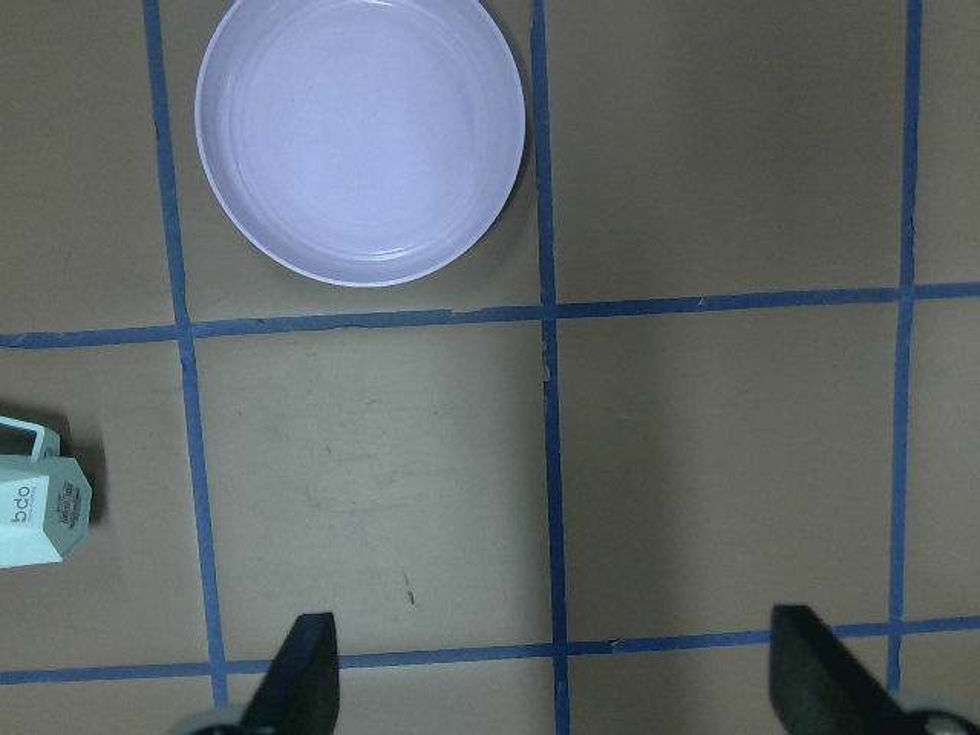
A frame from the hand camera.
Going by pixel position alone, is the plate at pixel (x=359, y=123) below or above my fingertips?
Above
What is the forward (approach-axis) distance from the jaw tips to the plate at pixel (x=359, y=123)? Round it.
12 inches
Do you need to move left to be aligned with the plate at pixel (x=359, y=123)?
Yes
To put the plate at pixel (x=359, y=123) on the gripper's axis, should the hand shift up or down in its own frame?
Up
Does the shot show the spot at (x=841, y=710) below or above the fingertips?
Below
